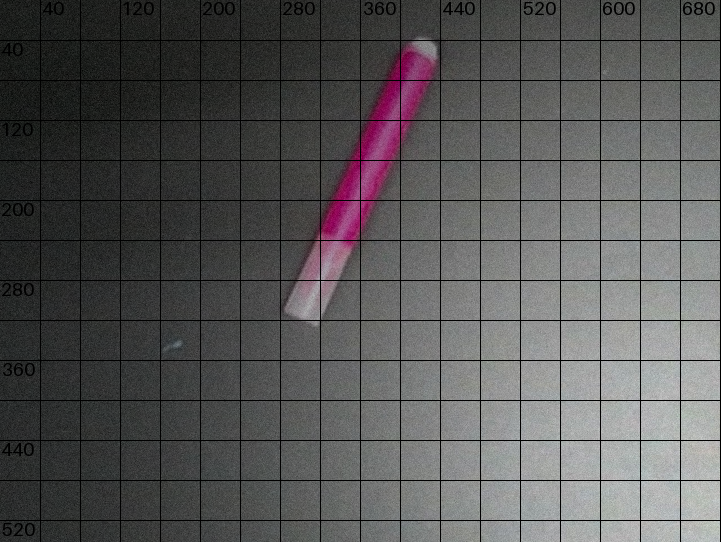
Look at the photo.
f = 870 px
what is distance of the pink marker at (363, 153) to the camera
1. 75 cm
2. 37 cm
2
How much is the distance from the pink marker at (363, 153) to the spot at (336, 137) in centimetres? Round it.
2 cm.
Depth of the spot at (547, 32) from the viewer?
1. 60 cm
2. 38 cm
2
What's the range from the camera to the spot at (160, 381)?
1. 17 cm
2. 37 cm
2
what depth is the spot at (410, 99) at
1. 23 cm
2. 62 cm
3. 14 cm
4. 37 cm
4
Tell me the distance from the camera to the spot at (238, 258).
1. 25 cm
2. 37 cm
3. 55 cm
2
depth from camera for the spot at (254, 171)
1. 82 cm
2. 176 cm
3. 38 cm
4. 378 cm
3
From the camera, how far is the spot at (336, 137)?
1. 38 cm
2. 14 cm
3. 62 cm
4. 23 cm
1
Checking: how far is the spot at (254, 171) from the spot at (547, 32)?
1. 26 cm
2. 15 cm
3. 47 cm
2
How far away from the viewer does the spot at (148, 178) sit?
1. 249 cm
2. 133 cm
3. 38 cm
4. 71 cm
3
